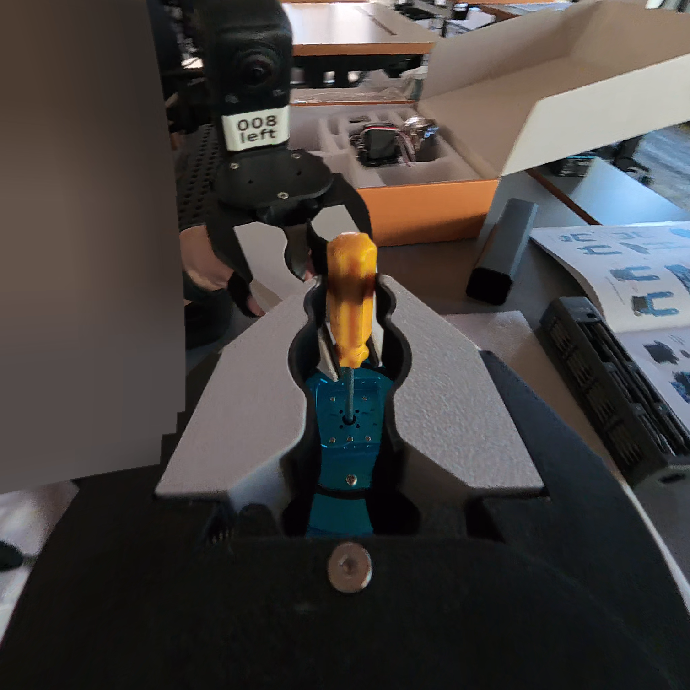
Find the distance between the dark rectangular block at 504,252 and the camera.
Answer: ~39.8 centimetres
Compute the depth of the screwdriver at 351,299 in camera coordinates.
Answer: ~13.8 centimetres
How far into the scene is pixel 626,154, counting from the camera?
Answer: ~161.3 centimetres
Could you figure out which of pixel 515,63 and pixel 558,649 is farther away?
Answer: pixel 515,63
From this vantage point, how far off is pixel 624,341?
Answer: ~36.6 centimetres
